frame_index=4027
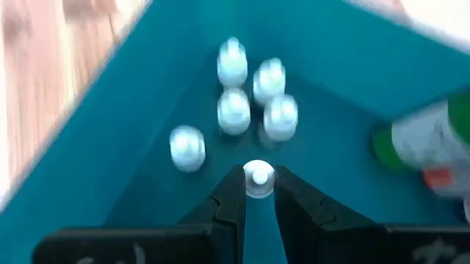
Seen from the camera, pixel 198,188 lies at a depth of 152 millimeters.
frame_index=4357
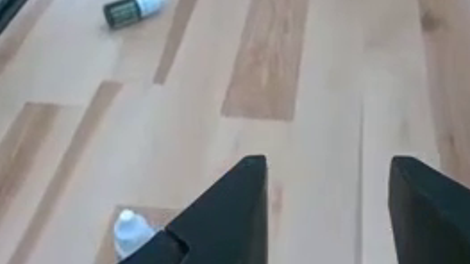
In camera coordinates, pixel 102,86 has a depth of 402 millimeters.
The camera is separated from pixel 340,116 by 366 millimeters.
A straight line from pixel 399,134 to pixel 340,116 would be 38 millimeters long.
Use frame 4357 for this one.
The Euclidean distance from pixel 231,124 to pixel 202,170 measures 41 millimeters.
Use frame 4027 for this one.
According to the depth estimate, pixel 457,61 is 109 millimeters from the camera.
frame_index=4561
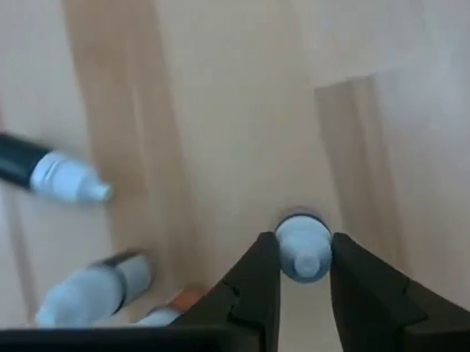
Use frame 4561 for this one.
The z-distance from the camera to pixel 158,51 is 149 millimeters.
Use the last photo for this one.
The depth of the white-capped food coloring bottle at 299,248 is 98 millimeters.
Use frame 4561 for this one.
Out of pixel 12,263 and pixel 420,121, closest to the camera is pixel 420,121.
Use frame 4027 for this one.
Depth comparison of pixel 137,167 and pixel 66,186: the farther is pixel 137,167.
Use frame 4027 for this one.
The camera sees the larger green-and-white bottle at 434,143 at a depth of 112 millimeters.
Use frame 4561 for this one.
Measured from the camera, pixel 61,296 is 109 millimeters away.
